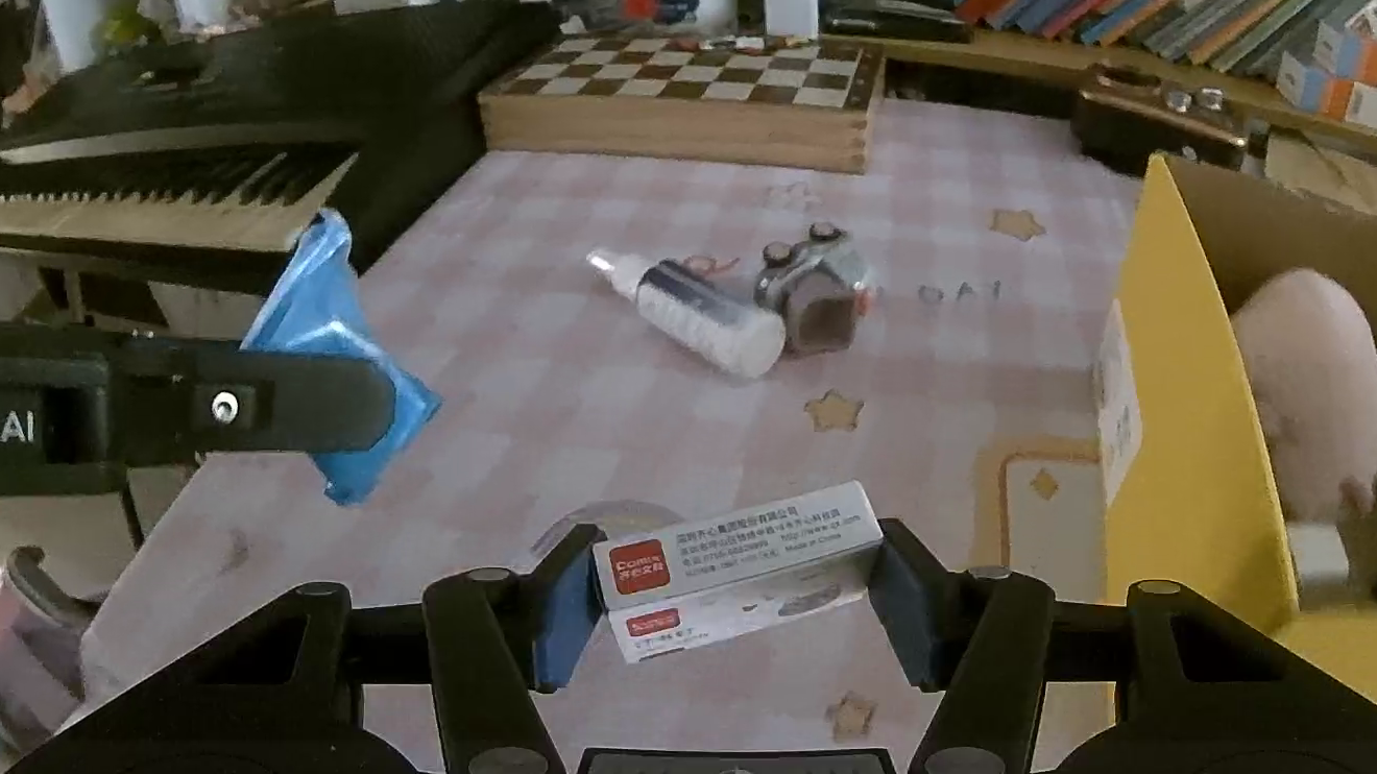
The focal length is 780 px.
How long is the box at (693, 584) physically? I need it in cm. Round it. 5 centimeters.
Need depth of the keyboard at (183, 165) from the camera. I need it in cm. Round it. 57 centimeters.
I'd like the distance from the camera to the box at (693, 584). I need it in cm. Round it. 13 centimeters.
